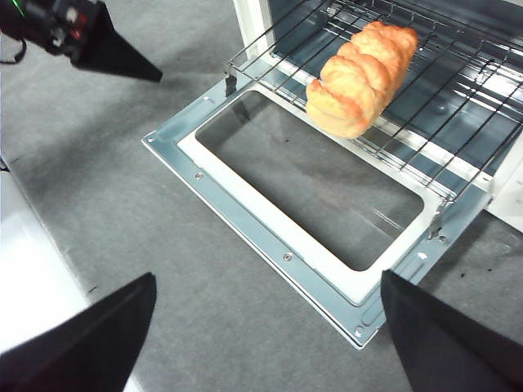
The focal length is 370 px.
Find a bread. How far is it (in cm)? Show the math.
Pixel: (362, 77)
Endpoints: (322, 128), (400, 27)
Span in pixels = sqrt((400 - 322)**2 + (128 - 27)**2) = 128 px
Real span ~ 9.9 cm
Distance = focal length * real span / span in pixels = 370 * 9.9 / 128 = 28.6 cm
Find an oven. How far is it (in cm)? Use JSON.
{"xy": [337, 211], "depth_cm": 35.7}
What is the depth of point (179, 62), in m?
0.51
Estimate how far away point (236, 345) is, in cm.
30.7
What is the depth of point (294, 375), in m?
0.29
